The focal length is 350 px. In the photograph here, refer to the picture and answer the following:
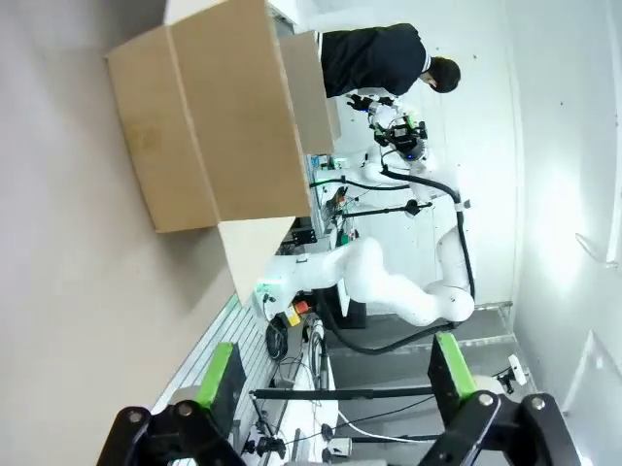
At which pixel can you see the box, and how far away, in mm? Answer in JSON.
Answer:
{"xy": [215, 126], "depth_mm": 361}

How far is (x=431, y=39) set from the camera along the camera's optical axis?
2.617 meters

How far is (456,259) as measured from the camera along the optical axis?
106.4cm

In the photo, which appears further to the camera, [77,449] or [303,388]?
[303,388]

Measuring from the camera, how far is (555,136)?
7.274 ft

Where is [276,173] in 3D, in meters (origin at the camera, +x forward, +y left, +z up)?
(0.374, 0.037, 0.070)

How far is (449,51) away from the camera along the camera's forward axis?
8.627 feet

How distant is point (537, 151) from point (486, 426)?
3209 mm

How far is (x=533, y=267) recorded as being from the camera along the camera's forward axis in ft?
9.247

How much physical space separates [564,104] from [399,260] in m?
2.245

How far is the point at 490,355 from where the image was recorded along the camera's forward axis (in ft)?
9.782

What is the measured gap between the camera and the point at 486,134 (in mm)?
2831

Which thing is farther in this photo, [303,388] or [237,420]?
[303,388]

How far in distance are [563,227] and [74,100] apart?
2980 mm

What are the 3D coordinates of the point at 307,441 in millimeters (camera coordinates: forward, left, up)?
(1060, 12, -687)

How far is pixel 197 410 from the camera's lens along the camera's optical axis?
93 mm

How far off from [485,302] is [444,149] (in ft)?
5.554

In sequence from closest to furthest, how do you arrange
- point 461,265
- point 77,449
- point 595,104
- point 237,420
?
point 77,449
point 237,420
point 461,265
point 595,104
